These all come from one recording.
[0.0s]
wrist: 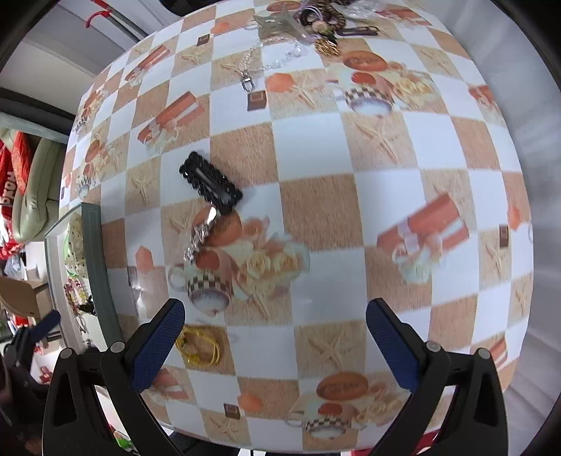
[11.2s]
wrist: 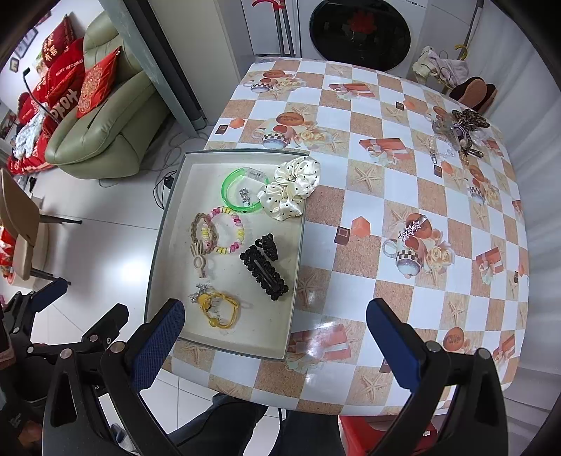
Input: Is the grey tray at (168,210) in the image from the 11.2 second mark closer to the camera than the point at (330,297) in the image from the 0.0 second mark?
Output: No
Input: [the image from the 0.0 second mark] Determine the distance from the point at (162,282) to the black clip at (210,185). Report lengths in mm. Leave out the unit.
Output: 118
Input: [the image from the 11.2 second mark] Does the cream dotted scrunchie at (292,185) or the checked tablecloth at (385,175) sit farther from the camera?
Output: checked tablecloth
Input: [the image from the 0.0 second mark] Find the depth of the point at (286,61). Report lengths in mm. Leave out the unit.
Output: 183
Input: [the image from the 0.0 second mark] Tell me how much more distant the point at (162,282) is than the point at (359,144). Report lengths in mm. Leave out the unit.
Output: 41
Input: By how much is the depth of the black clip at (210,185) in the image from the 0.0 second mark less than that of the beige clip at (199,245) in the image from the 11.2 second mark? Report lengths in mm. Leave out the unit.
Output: 115
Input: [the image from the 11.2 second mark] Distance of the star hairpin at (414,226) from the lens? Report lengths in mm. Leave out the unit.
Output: 285
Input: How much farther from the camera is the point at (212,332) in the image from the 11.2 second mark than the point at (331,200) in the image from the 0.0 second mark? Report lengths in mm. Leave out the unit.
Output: 104
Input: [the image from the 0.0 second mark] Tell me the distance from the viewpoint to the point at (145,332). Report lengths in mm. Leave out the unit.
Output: 72
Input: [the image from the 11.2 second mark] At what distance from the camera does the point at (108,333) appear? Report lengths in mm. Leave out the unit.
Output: 112
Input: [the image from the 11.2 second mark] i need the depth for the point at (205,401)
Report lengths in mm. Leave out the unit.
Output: 747
